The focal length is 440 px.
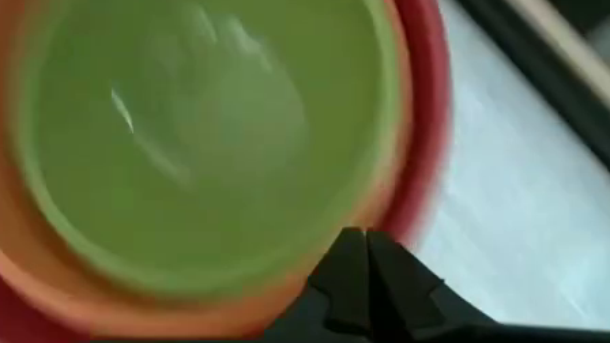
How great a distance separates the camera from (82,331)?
200 mm

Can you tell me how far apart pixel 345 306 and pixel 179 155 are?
20.7cm

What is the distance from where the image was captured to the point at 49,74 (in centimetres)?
25.0

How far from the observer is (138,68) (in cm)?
26.4

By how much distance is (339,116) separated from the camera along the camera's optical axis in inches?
9.05

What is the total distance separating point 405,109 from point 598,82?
0.171 meters

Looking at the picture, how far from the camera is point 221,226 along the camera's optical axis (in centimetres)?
23.1

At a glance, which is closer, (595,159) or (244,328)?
(244,328)

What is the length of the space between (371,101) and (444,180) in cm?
10.6

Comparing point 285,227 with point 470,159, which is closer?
point 285,227

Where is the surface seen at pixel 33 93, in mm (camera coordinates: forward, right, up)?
(248, -153, 44)

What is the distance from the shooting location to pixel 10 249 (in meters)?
0.212

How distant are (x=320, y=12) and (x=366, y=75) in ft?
0.142

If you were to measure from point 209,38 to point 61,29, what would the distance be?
0.081 metres

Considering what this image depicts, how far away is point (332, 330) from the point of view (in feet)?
0.196

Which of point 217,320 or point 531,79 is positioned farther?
point 531,79

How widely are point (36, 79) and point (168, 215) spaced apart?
0.358 ft

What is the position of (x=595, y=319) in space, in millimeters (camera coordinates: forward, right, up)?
(268, 180, -91)

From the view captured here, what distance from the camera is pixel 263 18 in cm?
24.4

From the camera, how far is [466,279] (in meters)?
0.278

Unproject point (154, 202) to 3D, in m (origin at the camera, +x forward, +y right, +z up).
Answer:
(0.243, -0.083, -0.017)
